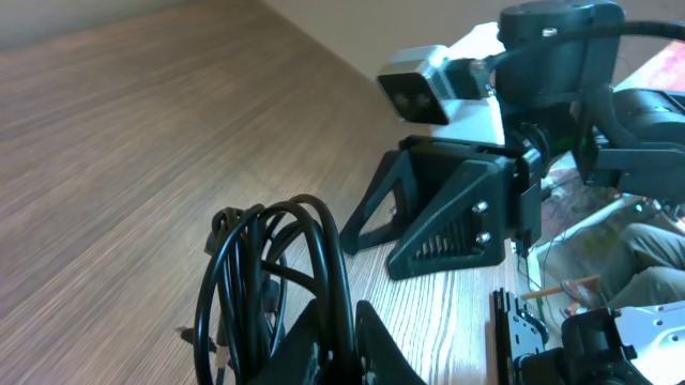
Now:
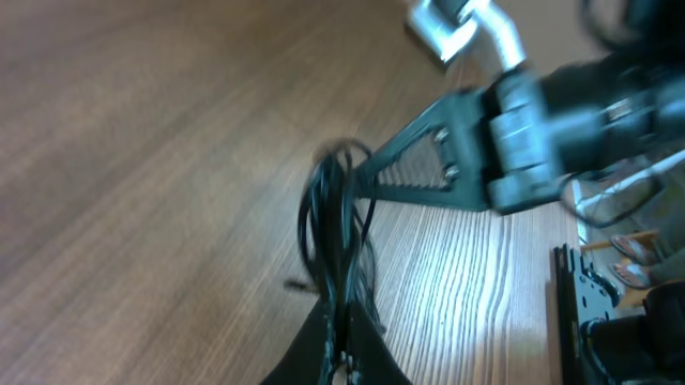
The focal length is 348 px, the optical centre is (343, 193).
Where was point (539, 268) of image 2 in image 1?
[480, 310]
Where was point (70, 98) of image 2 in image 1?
[65, 160]
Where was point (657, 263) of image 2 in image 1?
[601, 306]
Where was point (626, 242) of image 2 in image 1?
[575, 286]
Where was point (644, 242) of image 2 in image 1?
[590, 286]
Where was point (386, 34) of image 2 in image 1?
[347, 103]
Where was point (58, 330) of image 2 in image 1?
[42, 368]
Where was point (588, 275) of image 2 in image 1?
[521, 315]
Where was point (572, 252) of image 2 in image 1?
[507, 295]
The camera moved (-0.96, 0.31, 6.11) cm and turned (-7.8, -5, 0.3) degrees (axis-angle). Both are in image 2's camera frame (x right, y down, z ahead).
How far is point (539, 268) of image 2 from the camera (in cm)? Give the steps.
Match in image 1: (480, 310)
Lens distortion: small
Without the rotation = (480, 310) rotated by (7.8, 5, -0.3) degrees = (511, 262)
Disparity in x = 511 - 539 = -28 px
Pixels from centre = 511 - 343 = 168 px
Depth = (focal length * move right - pixels from centre * move ahead) / disparity = (348 * (-0.96) - 168 * 6.11) / (-28) = (-334.08 - 1026.48) / (-28) = -1360.56 / (-28) = 48.6 cm
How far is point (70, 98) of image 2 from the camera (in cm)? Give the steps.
Match in image 1: (65, 160)
Lens distortion: small
Without the rotation = (65, 160) rotated by (7.8, 5, -0.3) degrees = (106, 116)
Disparity in x = 106 - 70 = 36 px
Pixels from centre = 106 - 343 = -237 px
Depth = (focal length * move right - pixels from centre * move ahead) / disparity = (348 * (-0.96) - (-237) * 6.11) / 36 = (-334.08 - (-1448.07)) / 36 = 1113.99 / 36 = 30.9 cm
